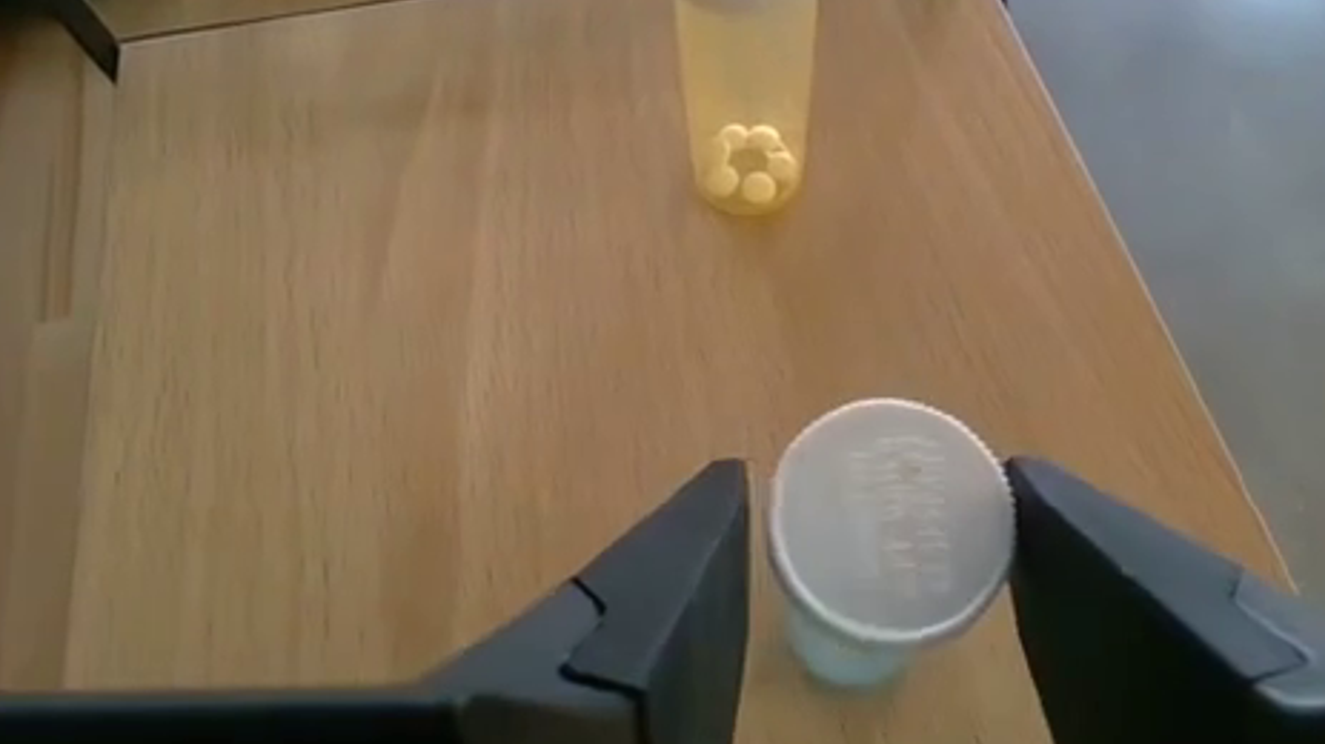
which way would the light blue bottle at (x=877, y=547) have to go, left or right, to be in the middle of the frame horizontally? Left.
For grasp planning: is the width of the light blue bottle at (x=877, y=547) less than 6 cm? Yes.
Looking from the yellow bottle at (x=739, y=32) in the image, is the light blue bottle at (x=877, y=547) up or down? Down.
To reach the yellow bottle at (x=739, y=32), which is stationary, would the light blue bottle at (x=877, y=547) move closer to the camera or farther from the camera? Farther.
